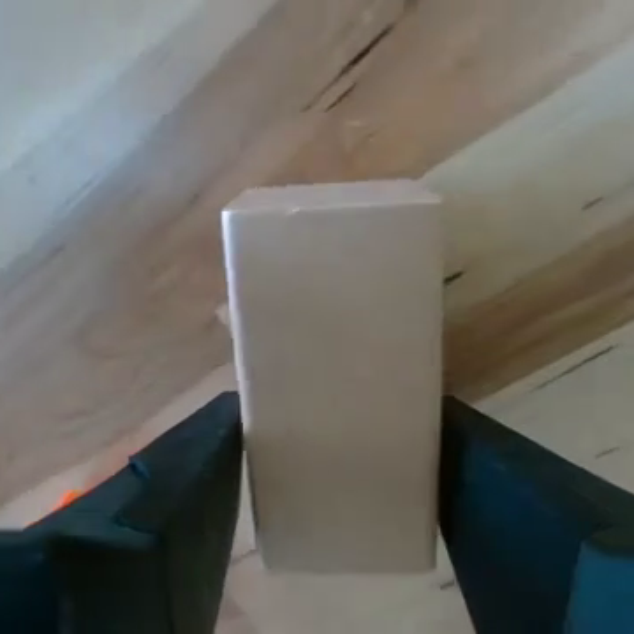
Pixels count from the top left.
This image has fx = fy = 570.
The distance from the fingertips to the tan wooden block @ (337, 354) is 2.8 centimetres.
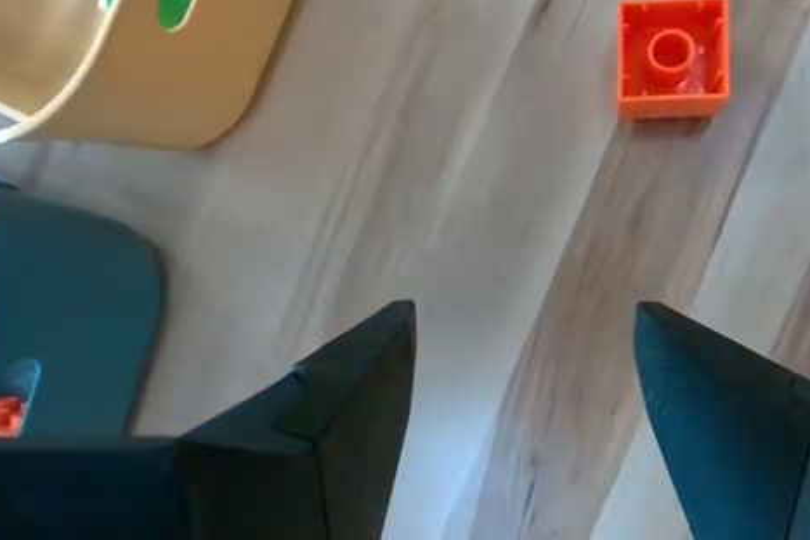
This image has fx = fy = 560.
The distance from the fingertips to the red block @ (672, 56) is 11.0 centimetres.
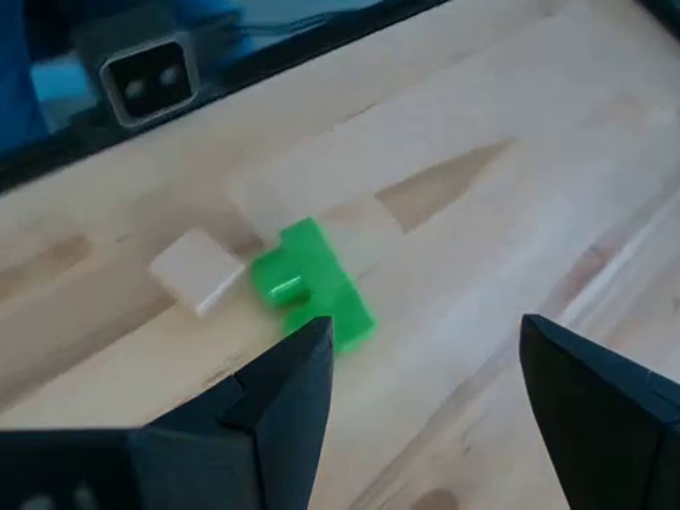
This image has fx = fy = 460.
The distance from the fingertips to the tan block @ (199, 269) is 13.4 centimetres.
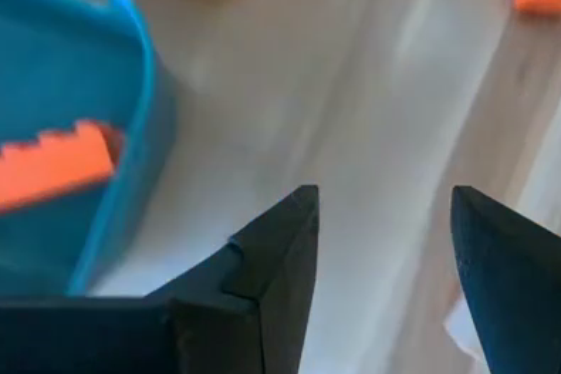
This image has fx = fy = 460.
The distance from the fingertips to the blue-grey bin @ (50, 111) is 20.0 centimetres.
